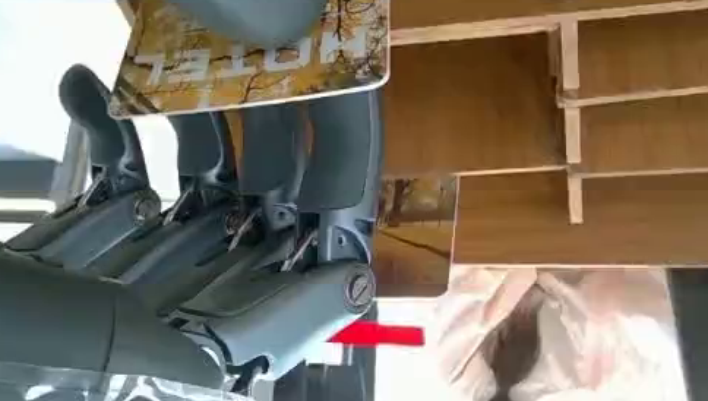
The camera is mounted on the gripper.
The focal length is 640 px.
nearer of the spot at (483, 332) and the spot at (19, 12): the spot at (483, 332)
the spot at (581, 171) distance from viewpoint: 176 mm
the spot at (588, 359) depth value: 740 mm
